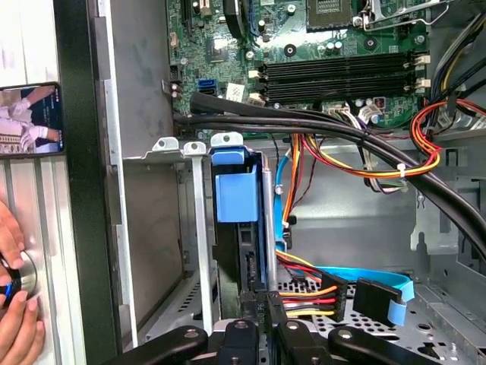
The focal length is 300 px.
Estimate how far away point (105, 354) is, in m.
0.159
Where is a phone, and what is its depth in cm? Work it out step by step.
Location: (31, 108)
Endpoints: (30, 84), (32, 156)
Size in pixels = √((32 − 30)² + (156 − 84)²) = 72 px
True size ≈ 7.8 cm
Depth = focal length × true size ÷ size in pixels = 300 × 7.8 ÷ 72 = 32.5 cm
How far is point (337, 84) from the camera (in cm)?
28.1
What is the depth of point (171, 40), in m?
0.299
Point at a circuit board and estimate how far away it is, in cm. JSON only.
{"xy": [193, 46], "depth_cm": 29.9}
